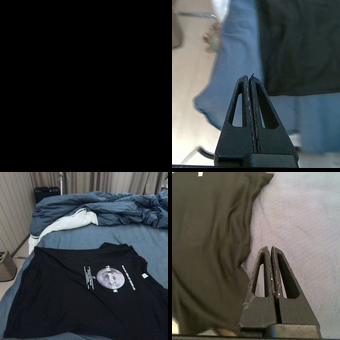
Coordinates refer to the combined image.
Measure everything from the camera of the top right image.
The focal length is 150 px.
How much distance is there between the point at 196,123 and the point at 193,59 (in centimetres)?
50.2

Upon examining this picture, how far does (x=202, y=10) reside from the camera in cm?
140.4

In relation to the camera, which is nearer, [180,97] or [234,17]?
[234,17]

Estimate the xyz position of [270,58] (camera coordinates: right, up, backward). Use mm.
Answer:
(29, 55, -334)

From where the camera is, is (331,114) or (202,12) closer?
(331,114)

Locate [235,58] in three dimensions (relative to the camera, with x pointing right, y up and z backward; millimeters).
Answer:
(-46, 55, -330)

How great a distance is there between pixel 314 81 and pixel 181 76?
943 mm

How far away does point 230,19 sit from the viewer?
15.69 inches

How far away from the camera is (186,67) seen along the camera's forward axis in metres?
1.057

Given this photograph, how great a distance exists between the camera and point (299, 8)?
1.328ft

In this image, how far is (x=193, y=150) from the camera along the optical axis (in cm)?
75.4

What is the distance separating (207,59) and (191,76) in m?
0.180

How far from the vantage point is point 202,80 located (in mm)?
1004

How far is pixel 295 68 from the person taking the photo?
1.092ft

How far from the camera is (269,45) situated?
1.139ft

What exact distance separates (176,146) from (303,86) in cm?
76.3

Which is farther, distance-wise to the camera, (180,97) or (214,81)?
(180,97)
